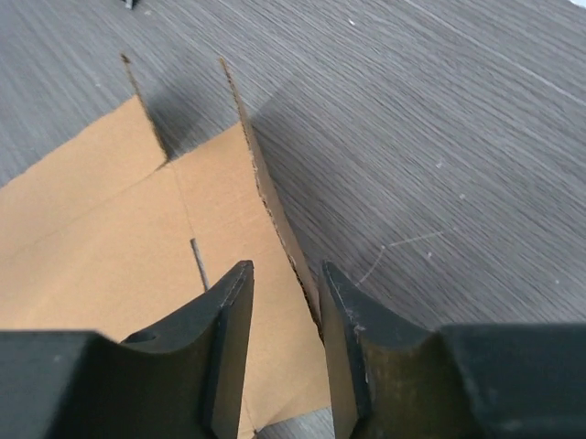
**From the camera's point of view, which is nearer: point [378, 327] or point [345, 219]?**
Point [378, 327].

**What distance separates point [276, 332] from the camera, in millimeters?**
Roughly 207 millimeters.

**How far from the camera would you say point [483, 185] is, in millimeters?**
Roughly 184 millimeters.

